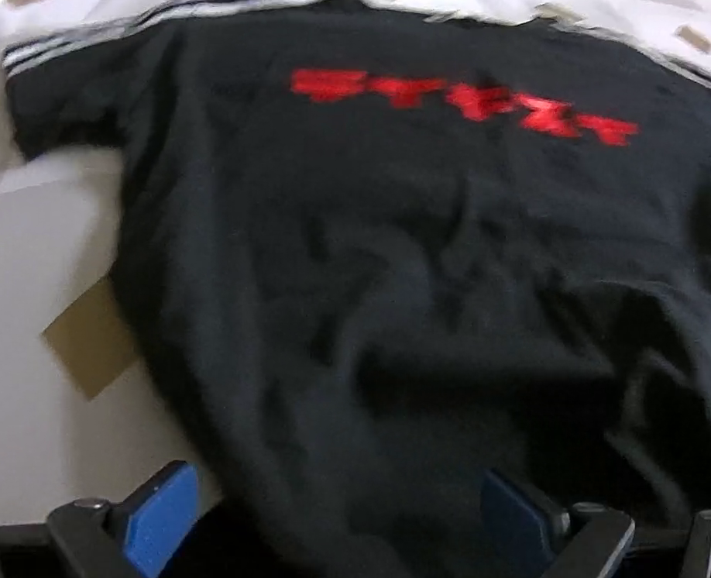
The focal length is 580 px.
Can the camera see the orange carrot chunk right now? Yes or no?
no
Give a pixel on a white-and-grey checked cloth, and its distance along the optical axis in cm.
no white-and-grey checked cloth in view
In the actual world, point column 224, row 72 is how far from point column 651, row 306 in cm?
26.9 cm
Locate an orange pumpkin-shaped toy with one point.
not in the image
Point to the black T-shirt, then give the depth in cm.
column 412, row 235, 27.4 cm
